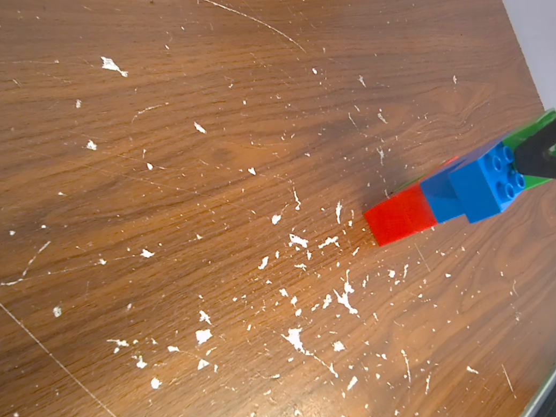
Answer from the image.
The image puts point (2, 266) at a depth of 17.1 centimeters.
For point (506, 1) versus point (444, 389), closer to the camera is point (444, 389).
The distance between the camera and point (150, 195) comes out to 22.4 centimeters.
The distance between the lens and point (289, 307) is 25.2 centimeters.
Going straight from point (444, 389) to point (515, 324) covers 15.5 centimeters.
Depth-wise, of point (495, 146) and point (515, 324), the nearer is point (495, 146).
